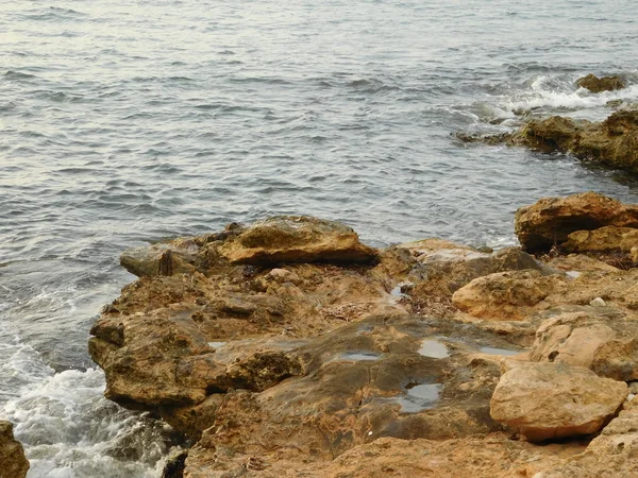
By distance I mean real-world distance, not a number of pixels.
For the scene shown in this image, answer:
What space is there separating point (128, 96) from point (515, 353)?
17627 mm

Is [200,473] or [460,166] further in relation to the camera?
[460,166]

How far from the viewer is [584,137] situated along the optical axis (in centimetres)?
1706

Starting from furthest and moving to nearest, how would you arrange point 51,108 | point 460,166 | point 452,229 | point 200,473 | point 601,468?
point 51,108
point 460,166
point 452,229
point 200,473
point 601,468

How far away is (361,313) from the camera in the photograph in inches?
314

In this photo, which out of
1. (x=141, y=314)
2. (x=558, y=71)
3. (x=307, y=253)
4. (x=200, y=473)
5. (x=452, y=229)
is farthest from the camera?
(x=558, y=71)

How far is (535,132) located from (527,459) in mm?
14280

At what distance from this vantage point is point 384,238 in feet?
42.7

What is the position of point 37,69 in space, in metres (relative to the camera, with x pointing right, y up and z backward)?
(-7.66, 4.62, -24.55)

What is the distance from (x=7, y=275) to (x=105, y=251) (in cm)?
147

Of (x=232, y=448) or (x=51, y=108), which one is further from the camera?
(x=51, y=108)

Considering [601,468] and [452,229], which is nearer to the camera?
[601,468]

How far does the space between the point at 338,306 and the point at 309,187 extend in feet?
25.3

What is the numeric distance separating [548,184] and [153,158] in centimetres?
735

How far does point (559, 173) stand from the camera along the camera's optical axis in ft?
53.0

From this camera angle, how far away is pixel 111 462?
6.86 meters

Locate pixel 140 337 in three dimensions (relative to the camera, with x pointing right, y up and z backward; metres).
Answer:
(-1.39, -0.77, -7.05)

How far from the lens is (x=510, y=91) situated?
23672mm

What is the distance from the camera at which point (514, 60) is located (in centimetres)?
2833

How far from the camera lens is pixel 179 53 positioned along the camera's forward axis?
28141mm

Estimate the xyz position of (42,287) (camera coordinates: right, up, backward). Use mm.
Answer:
(-3449, -602, -11227)

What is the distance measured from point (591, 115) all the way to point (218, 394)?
16.8 m

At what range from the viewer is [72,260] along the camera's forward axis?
1216 cm
